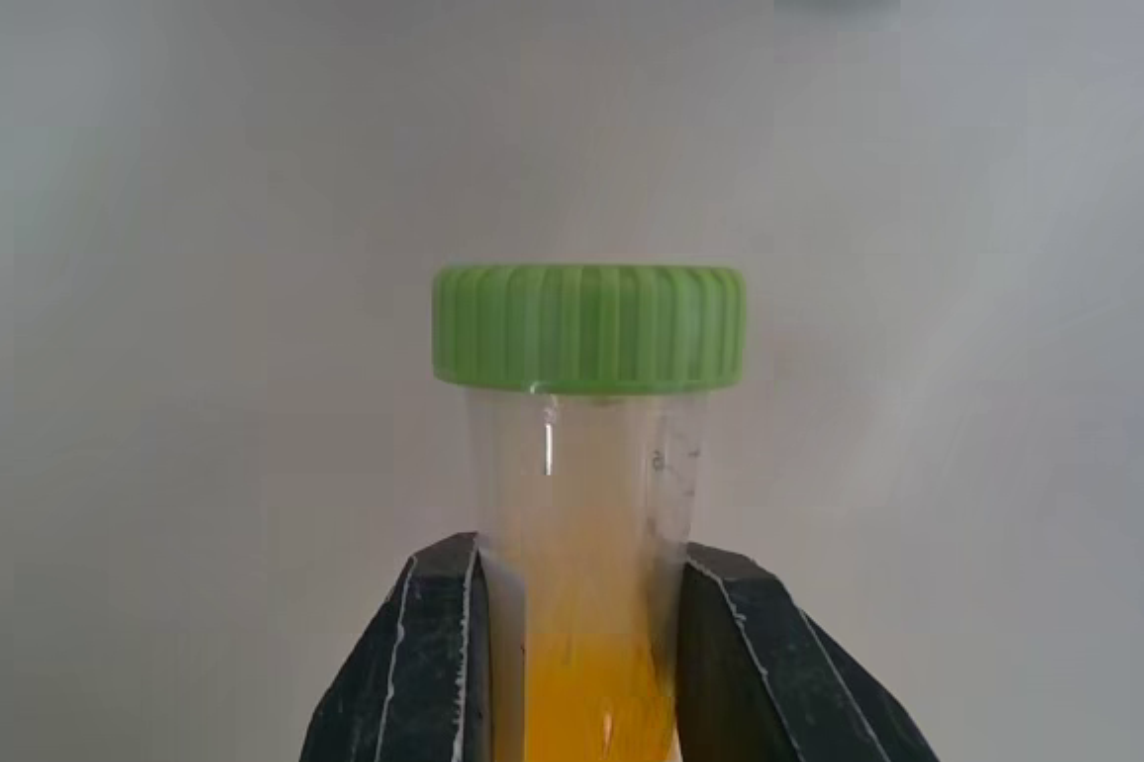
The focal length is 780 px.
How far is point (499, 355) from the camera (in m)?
0.08
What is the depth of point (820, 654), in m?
0.07
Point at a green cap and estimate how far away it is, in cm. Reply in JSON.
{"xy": [535, 327], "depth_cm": 7.7}
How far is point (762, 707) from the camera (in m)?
0.07
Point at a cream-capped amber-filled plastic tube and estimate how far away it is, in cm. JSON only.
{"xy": [588, 365], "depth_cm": 7.8}
